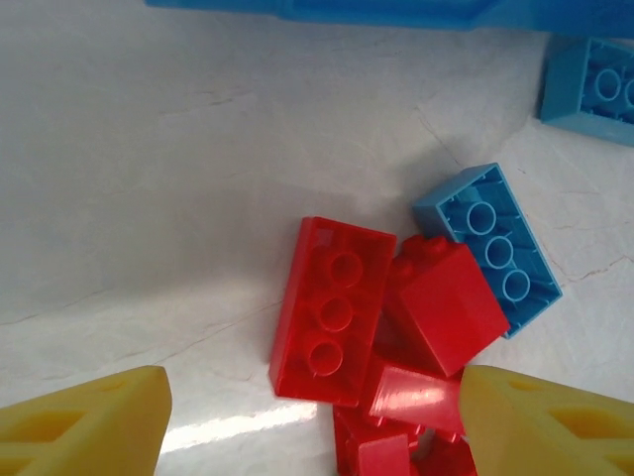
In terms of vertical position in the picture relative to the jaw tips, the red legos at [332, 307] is further up.
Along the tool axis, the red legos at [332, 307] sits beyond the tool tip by 0.05 m.
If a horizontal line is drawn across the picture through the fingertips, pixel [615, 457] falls below it.
